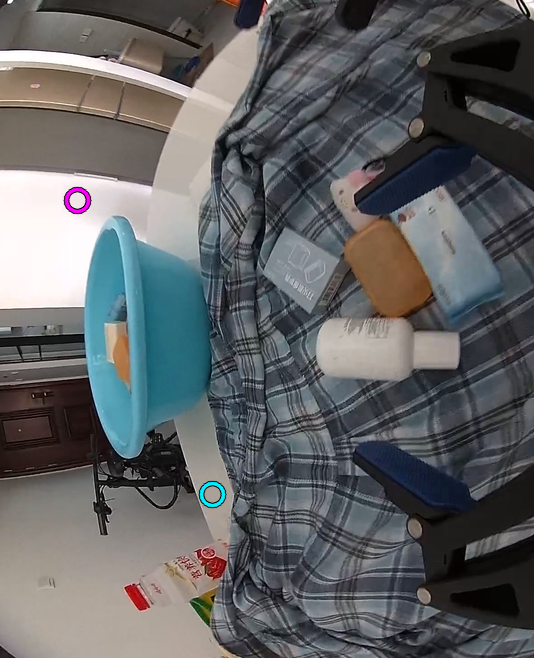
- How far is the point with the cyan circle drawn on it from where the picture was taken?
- It's 36.7 cm away.
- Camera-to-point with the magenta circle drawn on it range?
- Approximately 132.3 cm.
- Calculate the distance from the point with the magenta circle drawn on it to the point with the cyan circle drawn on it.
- Best guess: 179.4 cm.
